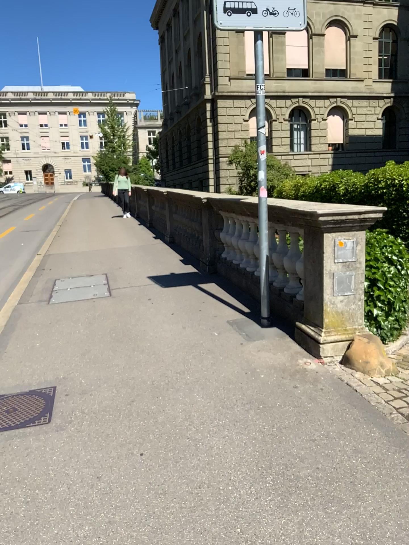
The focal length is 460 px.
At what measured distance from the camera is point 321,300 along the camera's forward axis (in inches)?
129

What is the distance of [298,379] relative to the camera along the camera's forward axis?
302cm

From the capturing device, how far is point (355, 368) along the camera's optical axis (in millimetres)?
3148

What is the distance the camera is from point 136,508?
1928 millimetres

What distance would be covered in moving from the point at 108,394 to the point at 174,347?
0.84 metres

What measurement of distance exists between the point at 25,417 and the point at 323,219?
90.9 inches

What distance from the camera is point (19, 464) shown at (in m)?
2.30

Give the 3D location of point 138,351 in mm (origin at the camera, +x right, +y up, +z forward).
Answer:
(-528, -635, 3619)

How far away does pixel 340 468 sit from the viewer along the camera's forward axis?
212 centimetres

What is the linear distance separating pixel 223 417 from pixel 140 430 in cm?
47

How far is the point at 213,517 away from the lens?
73.3 inches

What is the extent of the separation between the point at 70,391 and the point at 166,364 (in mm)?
708

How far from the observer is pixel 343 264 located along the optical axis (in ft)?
10.8

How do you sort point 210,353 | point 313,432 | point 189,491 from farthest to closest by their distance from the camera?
point 210,353 > point 313,432 > point 189,491

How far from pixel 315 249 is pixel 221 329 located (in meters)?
1.11

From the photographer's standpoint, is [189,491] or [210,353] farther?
[210,353]

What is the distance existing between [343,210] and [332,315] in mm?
746

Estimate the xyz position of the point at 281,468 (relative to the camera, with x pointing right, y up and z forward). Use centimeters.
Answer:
(35, -92, 214)

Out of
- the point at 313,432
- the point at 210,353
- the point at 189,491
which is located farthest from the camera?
the point at 210,353

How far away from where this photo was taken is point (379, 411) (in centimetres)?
258

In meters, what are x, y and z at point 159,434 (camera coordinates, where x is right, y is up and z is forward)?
(-0.25, -0.88, 2.47)
